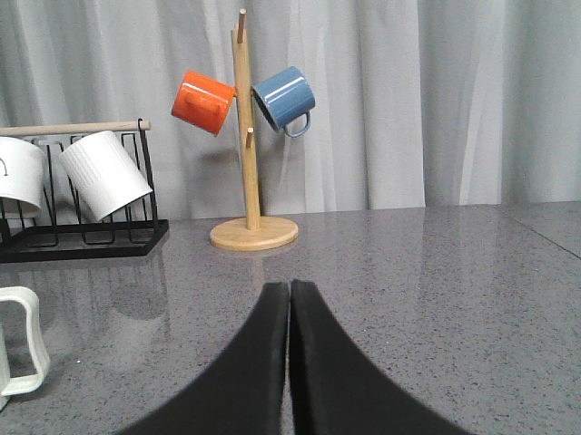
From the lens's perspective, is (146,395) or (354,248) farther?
(354,248)

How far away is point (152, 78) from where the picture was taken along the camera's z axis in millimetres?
749

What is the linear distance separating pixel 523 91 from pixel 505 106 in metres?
0.03

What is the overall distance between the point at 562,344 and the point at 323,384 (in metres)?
0.37

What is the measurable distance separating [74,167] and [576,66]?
0.73 metres

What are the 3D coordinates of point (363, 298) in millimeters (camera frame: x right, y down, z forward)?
(78, 94, 459)

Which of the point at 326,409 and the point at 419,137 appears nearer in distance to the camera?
the point at 326,409

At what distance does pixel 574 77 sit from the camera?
0.69 m

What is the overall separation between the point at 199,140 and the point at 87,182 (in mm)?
235

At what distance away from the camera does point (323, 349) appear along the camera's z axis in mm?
80

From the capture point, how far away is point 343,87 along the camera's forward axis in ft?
2.44

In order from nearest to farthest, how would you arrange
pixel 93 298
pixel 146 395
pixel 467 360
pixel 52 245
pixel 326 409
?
pixel 326 409, pixel 146 395, pixel 467 360, pixel 93 298, pixel 52 245

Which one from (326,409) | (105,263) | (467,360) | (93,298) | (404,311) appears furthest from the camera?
(105,263)

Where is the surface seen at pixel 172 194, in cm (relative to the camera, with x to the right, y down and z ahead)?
(-20.6, -2.2, 79.8)

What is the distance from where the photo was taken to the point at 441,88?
2.379 ft

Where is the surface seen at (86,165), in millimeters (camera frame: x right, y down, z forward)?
(-255, -53, 571)

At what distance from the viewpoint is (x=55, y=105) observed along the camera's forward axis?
76.0 centimetres

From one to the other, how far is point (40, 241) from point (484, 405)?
2.052 feet

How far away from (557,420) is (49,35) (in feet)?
2.71

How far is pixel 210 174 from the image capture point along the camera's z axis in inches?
30.83

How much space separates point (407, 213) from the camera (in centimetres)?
74.9

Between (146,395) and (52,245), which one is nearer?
(146,395)

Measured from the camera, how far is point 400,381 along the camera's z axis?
0.33 meters
